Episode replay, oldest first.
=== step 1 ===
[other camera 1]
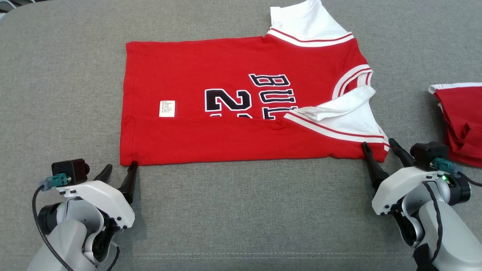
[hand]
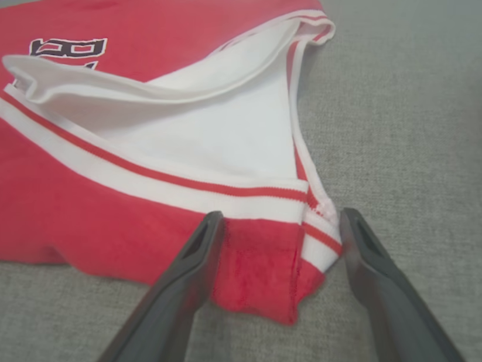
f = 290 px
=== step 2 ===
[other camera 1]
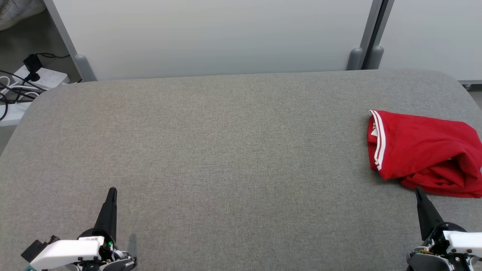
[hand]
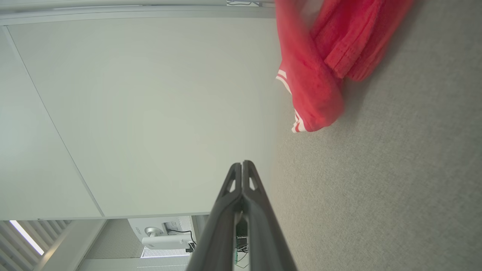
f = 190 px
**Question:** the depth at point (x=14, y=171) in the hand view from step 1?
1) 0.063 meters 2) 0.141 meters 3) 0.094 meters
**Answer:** 2

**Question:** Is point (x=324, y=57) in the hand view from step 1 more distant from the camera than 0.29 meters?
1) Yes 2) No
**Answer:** 2

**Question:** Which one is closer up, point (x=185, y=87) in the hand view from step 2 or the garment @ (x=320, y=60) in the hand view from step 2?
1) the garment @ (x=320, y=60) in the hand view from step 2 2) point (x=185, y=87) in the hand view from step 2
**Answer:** 1

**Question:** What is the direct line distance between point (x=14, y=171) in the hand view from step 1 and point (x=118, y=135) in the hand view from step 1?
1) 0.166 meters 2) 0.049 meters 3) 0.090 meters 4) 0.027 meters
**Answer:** 2

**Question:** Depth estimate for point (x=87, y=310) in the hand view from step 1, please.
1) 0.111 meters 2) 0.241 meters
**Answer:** 1

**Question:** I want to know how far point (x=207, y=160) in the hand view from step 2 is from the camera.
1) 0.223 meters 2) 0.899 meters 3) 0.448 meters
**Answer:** 2

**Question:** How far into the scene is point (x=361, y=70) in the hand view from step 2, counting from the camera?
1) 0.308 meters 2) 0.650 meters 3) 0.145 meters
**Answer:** 3

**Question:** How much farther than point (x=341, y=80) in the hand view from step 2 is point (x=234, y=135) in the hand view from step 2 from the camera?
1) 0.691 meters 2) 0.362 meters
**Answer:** 1

